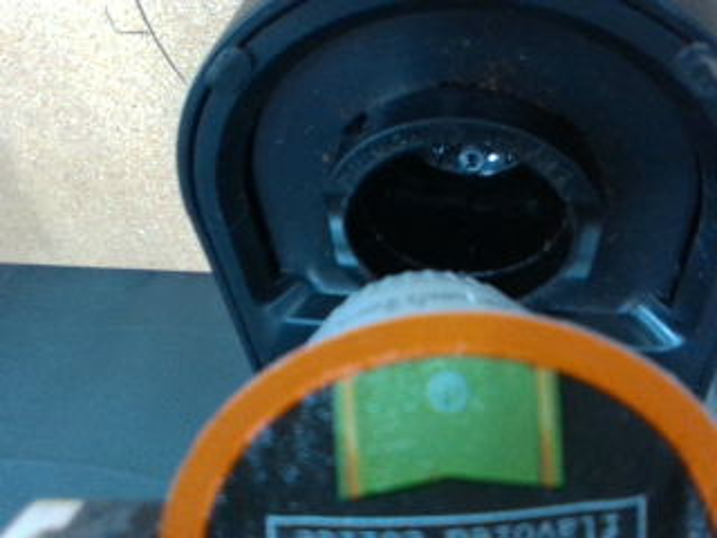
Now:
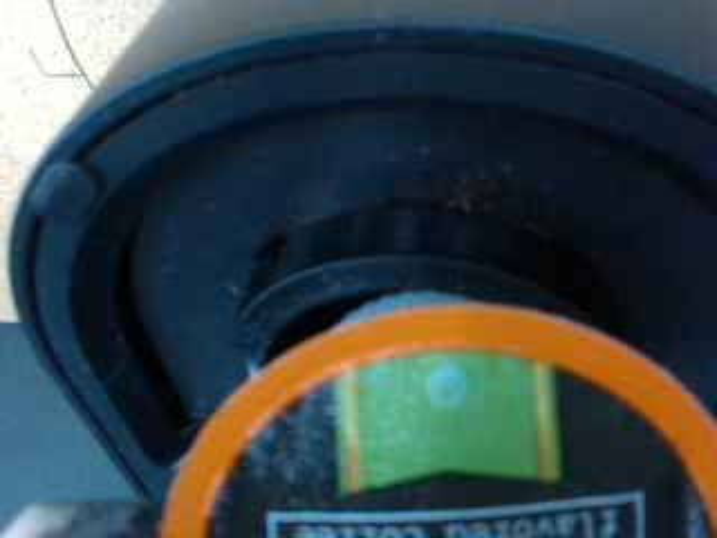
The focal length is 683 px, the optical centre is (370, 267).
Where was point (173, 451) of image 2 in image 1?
[268, 295]
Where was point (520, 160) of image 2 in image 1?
[531, 50]
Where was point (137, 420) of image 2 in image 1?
[247, 263]
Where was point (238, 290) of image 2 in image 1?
[328, 158]
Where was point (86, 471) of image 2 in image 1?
[145, 395]
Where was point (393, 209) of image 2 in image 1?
[443, 89]
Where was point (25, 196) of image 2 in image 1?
[201, 74]
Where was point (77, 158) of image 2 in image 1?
[241, 44]
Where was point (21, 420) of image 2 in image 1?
[85, 350]
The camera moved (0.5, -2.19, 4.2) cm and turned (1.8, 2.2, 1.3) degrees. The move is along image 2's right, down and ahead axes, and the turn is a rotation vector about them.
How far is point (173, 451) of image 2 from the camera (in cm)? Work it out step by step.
Match in image 1: (268, 295)
Lens distortion: small
With the camera's turn undone = (268, 295) rotated by (-1.8, -2.2, -1.3) degrees = (242, 319)
Shift in y = 319 - 451 = -132 px
Pixels from centre = 319 - 267 = 52 px
Depth = (focal length · move down - pixels from centre · move ahead) / shift = (683 · (-2.19) - 52 · 4.2) / (-132) = (-1495.77 - 218.4) / (-132) = -1714.17 / (-132) = 13.0 cm
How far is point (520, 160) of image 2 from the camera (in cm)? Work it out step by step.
Match in image 1: (531, 50)
Lens distortion: small
With the camera's turn undone = (531, 50) rotated by (-1.8, -2.2, -1.3) degrees = (498, 72)
Shift in y = 72 - 160 = -88 px
Pixels from centre = 72 - 267 = -195 px
Depth = (focal length · move down - pixels from centre · move ahead) / shift = (683 · (-2.19) - (-195) · 4.2) / (-88) = (-1495.77 - (-819)) / (-88) = -676.77 / (-88) = 7.7 cm
